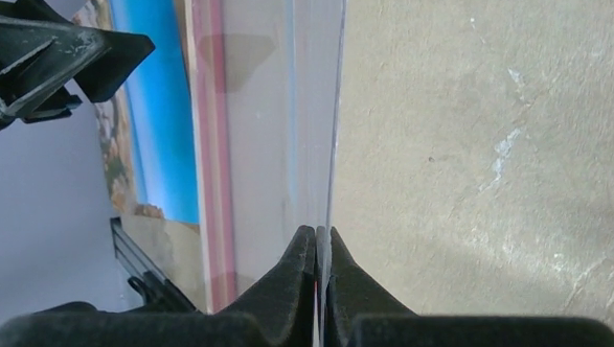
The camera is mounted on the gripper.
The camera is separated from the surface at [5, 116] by 30.7 centimetres.
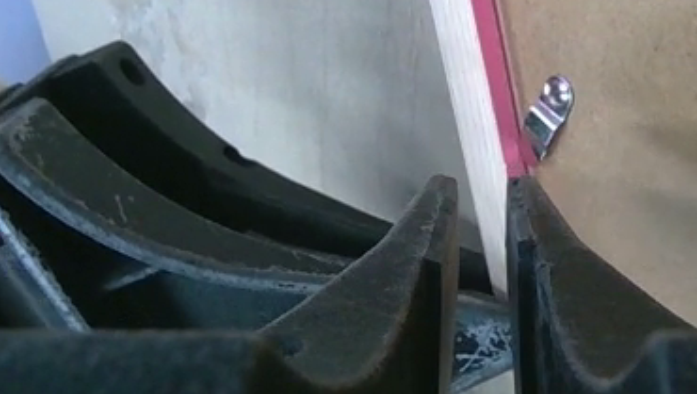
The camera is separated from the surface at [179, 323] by 18.9 centimetres.
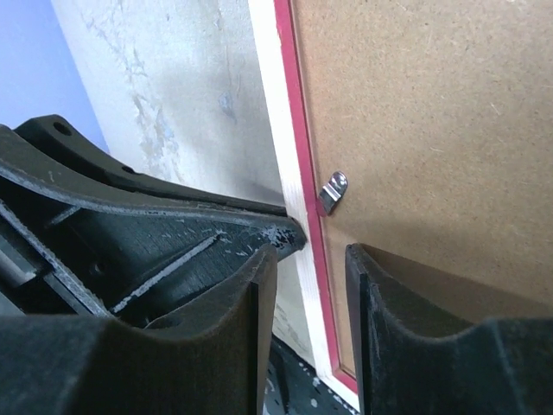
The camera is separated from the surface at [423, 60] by 9.7 centimetres.
